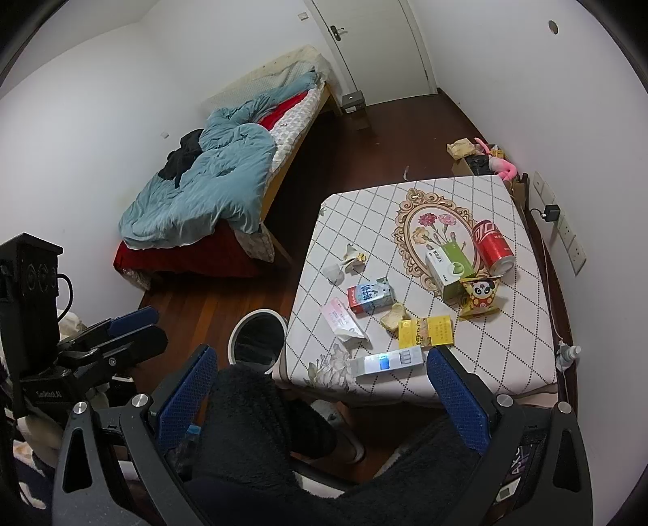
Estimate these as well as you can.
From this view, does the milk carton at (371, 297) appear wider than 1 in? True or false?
True
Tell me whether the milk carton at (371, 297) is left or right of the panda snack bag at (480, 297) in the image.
Left
